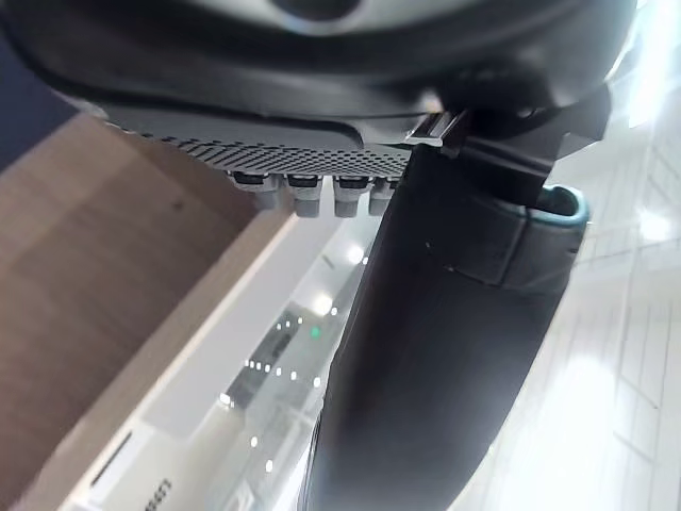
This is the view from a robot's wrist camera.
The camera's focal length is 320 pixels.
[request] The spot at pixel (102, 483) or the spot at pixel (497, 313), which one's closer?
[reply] The spot at pixel (497, 313).
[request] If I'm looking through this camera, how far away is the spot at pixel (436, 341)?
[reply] About 52 mm.
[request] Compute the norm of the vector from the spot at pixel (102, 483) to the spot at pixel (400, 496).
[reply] About 205 mm.
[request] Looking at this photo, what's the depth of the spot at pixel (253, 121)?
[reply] About 52 mm.
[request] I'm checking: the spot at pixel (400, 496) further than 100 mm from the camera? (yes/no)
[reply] No.
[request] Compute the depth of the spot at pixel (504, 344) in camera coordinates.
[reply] About 53 mm.
